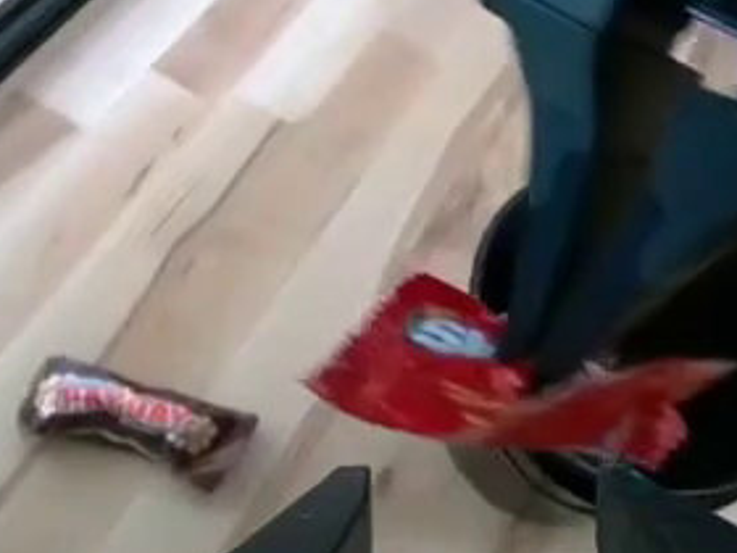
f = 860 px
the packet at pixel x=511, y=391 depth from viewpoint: 170 mm
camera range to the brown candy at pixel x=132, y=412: 366 mm
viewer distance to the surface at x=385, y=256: 456 mm
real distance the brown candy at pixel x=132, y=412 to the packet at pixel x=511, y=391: 238 mm
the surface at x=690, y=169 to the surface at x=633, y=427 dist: 55 mm
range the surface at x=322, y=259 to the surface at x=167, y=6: 183 mm
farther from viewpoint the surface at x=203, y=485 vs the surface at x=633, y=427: The surface at x=203, y=485
